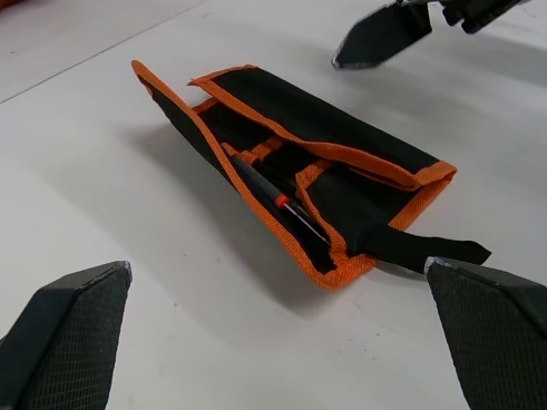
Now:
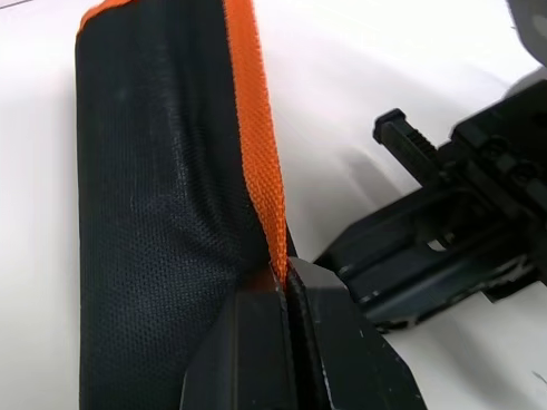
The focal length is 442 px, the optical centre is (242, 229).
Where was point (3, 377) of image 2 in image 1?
[154, 210]
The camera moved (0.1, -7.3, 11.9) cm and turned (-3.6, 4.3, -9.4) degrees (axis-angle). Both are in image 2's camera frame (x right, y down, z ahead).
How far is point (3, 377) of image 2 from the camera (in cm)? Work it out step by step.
Same point in image 1: (154, 210)
Lens distortion: small
Corrected for the turn = (154, 210) rotated by (3.6, -4.3, 9.4) degrees = (125, 164)
Shift in y = 164 - 377 = -213 px
Pixels from centre = 164 - 229 = -65 px
Depth = (focal length * move down - pixels from centre * move ahead) / shift = (442 * (-7.3) - (-65) * 11.9) / (-213) = (-3226.6 - (-773.5)) / (-213) = -2453.1 / (-213) = 11.5 cm
